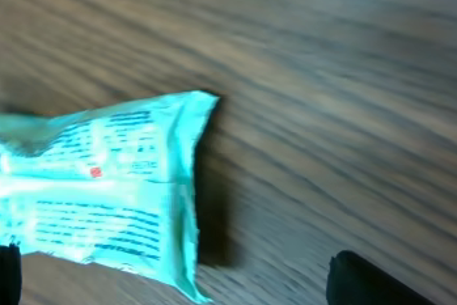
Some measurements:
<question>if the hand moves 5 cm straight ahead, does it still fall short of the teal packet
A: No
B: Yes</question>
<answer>B</answer>
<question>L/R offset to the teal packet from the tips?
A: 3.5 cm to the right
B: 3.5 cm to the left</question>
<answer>B</answer>
